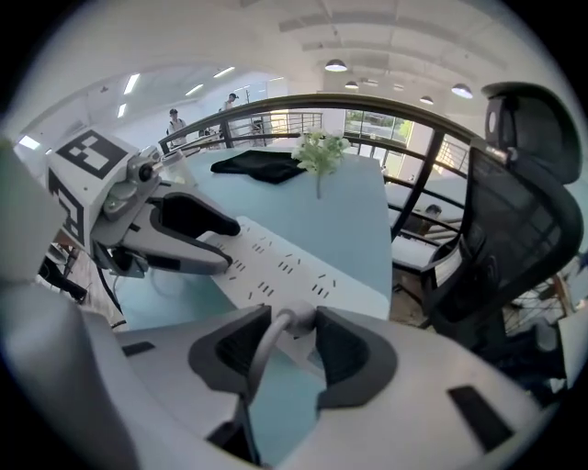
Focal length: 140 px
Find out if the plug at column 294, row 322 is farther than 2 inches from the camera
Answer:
yes
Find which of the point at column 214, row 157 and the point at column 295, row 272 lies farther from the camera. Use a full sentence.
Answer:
In terms of distance to the camera, between the point at column 214, row 157 and the point at column 295, row 272 the larger belongs to the point at column 214, row 157.
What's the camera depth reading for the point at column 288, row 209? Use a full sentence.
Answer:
Seen from the camera, the point at column 288, row 209 lies at a depth of 10.1 inches.
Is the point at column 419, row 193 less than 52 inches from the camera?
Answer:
yes
